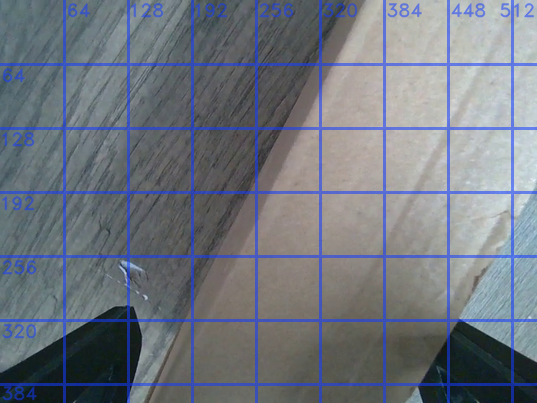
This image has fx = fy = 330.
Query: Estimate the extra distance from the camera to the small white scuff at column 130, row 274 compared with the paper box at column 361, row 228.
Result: approximately 0.094 m
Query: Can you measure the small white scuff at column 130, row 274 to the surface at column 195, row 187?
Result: approximately 0.055 m
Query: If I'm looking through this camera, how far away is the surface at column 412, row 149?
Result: approximately 0.068 m
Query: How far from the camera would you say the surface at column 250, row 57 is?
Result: approximately 0.150 m
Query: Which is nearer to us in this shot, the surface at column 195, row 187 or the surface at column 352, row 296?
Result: the surface at column 352, row 296
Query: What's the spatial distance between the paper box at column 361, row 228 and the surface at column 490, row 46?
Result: approximately 0.044 m
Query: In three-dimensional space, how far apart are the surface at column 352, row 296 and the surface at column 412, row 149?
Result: approximately 0.034 m
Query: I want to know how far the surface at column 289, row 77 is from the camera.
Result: approximately 0.153 m
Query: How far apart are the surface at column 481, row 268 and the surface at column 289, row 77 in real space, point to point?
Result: approximately 0.115 m
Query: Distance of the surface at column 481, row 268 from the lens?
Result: approximately 0.073 m
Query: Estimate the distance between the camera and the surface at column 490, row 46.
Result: approximately 0.065 m
